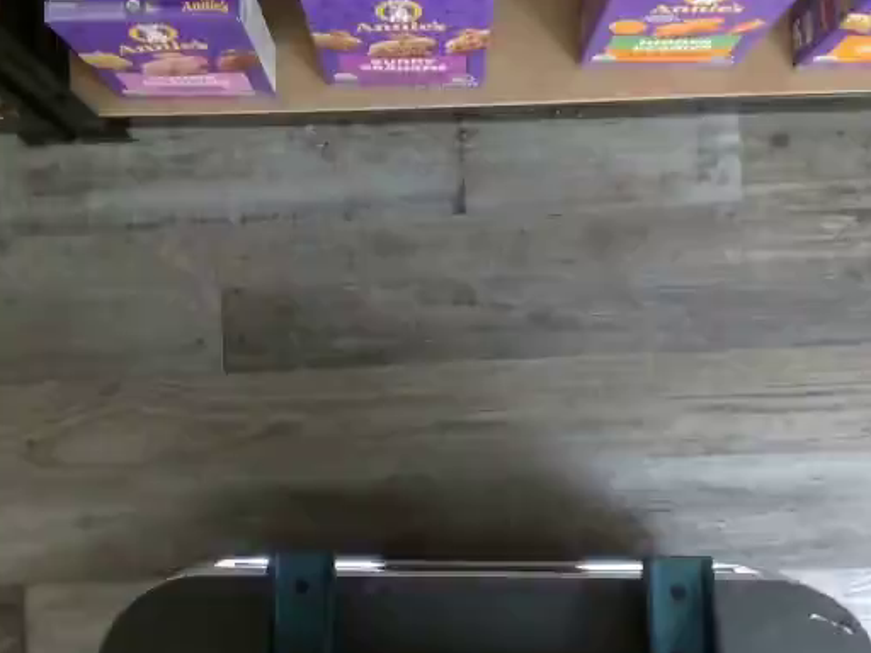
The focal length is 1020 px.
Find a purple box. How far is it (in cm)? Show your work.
Location: (373, 41)
Endpoints: (313, 40), (489, 40)
Apparent span = 489 - 313 = 176 px
Physical span ≈ 13.7 cm
Depth = focal length * physical span / apparent span = 1020 * 13.7 / 176 = 79.4 cm
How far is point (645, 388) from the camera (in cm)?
97.8
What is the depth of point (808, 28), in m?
0.872
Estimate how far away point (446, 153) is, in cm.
98.9
